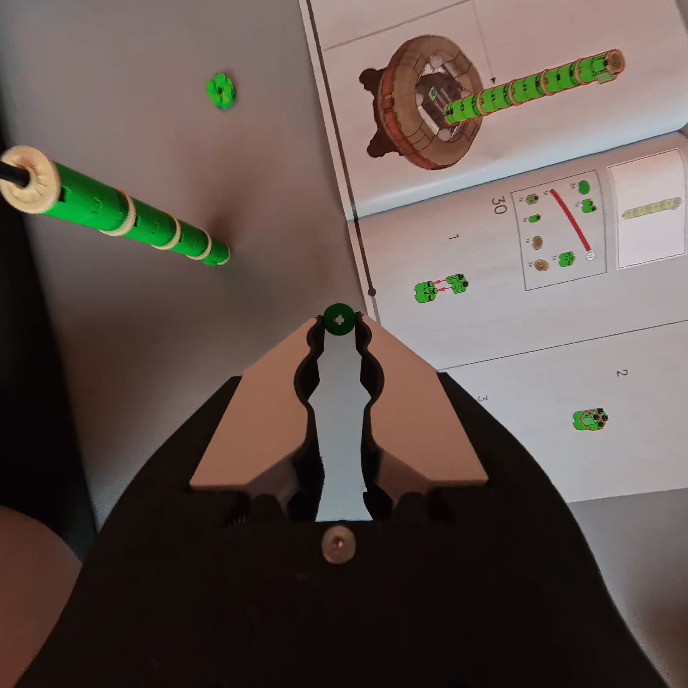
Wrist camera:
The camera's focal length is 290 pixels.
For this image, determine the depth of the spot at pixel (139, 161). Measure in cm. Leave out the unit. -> 18.3
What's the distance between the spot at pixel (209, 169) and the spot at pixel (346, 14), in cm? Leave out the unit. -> 11.5
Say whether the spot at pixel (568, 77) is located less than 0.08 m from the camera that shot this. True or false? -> False.
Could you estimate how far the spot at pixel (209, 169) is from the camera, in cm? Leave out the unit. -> 17.8
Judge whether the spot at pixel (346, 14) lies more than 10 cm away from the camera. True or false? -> True.
